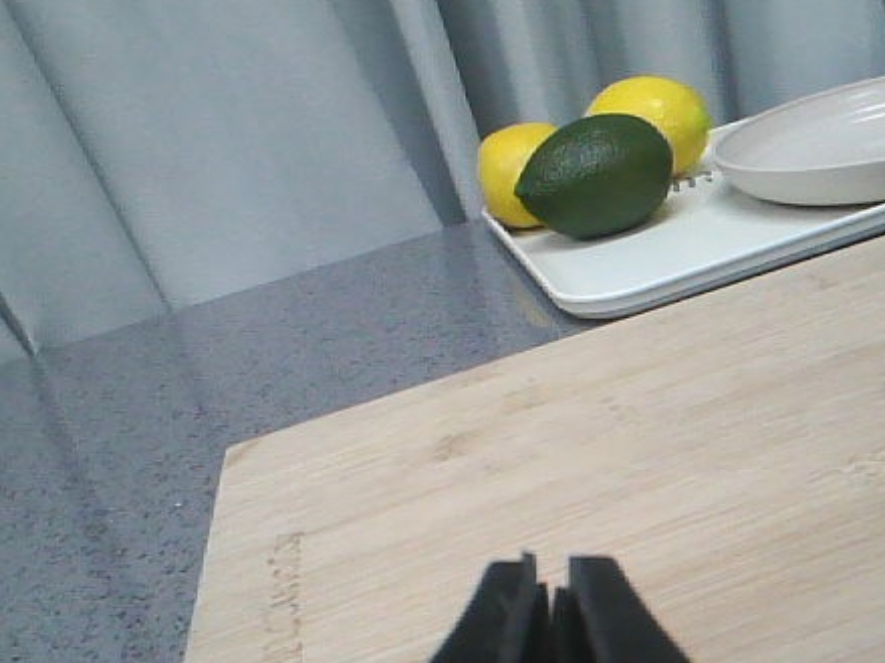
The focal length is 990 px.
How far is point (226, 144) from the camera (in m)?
0.639
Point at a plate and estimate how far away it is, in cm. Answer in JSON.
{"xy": [855, 144], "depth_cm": 59.9}
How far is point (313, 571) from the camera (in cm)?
27.3
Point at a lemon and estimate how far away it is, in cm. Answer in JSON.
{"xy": [504, 150], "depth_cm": 58.2}
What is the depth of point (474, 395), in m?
0.360
